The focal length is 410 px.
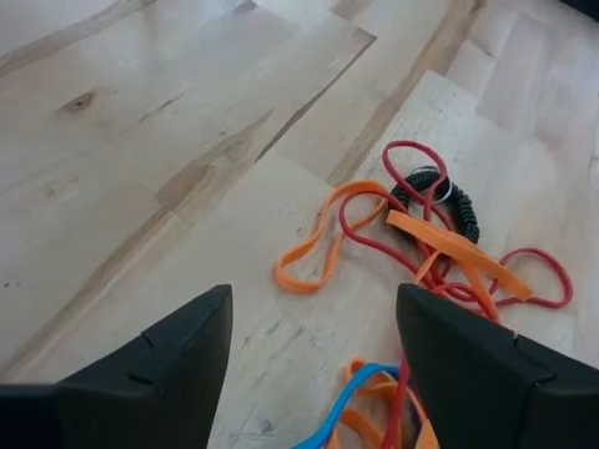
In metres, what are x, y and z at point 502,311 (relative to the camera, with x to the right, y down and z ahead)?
(0.097, 0.042, 0.197)

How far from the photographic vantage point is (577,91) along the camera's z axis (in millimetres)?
352

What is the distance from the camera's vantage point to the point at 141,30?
23.4 cm

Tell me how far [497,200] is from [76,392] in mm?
248

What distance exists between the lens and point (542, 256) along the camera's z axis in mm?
225

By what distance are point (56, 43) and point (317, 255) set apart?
0.585 ft

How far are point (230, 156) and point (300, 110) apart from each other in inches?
2.31

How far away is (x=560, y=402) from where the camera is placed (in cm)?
5.6

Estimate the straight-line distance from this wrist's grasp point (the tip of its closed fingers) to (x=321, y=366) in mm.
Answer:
58

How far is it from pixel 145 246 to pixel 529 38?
1.318ft

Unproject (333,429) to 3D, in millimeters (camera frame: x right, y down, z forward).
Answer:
(12, 71, 139)

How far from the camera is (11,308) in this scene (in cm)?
13.4

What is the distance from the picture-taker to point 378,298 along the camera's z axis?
18.0cm

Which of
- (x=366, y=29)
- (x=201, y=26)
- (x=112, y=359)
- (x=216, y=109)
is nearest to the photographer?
(x=112, y=359)

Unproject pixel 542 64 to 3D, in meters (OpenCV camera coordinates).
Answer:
(0.213, -0.141, 0.363)

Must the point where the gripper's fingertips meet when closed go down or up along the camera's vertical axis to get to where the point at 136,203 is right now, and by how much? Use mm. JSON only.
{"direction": "up", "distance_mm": 29}

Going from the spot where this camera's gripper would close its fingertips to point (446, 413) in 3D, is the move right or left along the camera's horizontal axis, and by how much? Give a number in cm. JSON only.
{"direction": "right", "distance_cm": 2.5}

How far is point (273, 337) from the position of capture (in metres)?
0.16

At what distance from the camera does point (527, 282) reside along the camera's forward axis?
21.2cm

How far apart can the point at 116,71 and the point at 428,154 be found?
18.0cm

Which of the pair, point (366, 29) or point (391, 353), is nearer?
point (391, 353)

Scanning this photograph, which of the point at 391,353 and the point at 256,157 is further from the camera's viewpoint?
the point at 256,157

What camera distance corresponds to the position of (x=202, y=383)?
77mm

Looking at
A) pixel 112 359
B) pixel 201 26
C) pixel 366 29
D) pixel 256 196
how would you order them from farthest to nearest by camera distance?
pixel 366 29 → pixel 201 26 → pixel 256 196 → pixel 112 359

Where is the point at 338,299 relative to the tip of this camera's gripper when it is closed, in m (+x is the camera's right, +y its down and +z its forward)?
(0.011, 0.012, 0.064)

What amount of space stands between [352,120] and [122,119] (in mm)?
128

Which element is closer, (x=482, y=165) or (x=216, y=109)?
(x=216, y=109)
